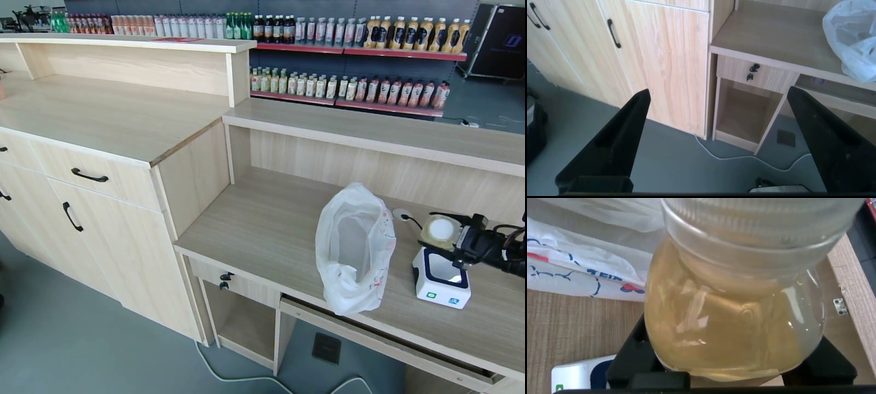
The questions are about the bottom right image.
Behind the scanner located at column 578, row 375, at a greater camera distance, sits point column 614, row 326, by 86 millimetres.
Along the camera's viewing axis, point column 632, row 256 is 218 millimetres out.
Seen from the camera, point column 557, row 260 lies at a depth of 162 millimetres.
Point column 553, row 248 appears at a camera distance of 158 millimetres.
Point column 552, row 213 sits 213 millimetres from the camera.
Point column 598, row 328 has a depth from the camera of 222 millimetres.
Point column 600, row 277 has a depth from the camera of 189 millimetres.
